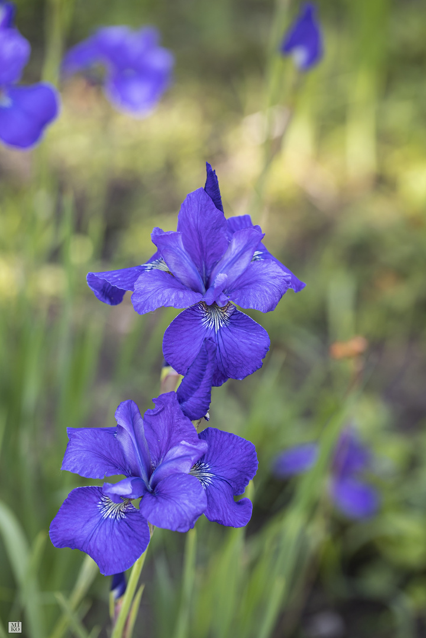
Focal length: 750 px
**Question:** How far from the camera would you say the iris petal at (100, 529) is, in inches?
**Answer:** 11.0 inches

